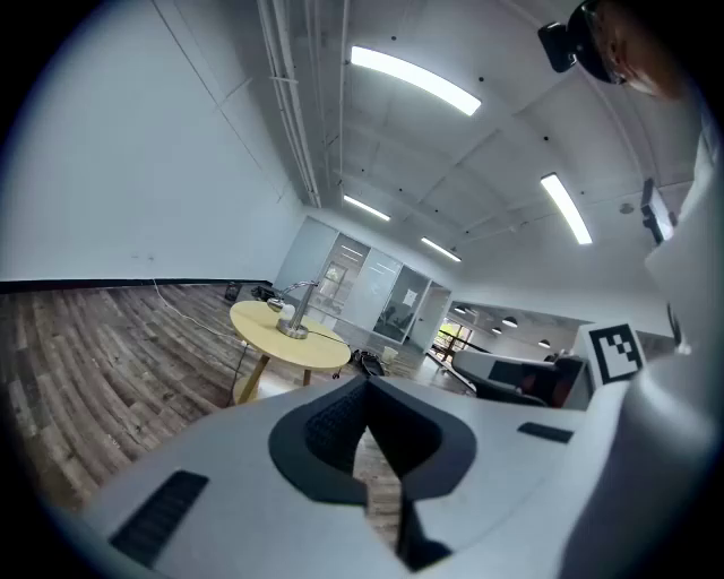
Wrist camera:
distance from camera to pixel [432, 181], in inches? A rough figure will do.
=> 126 in.
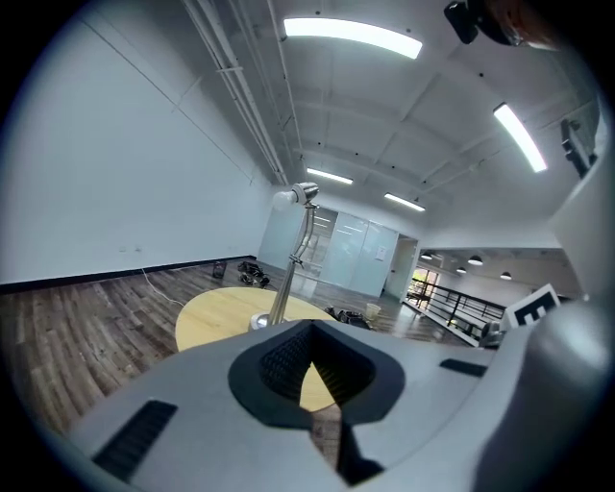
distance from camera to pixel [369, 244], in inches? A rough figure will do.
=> 182 in.
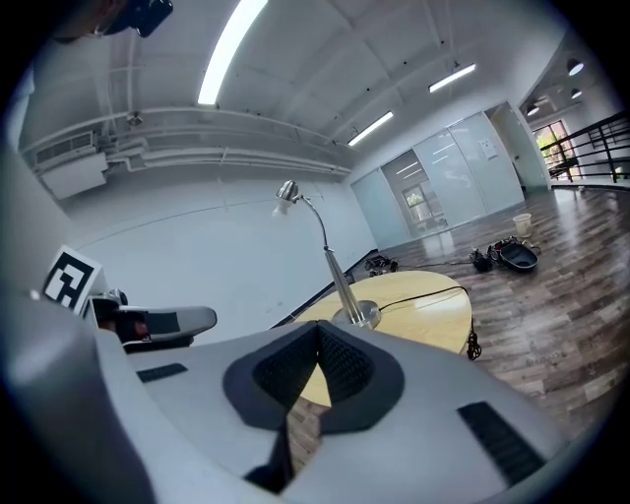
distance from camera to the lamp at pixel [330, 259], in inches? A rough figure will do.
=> 16 in.
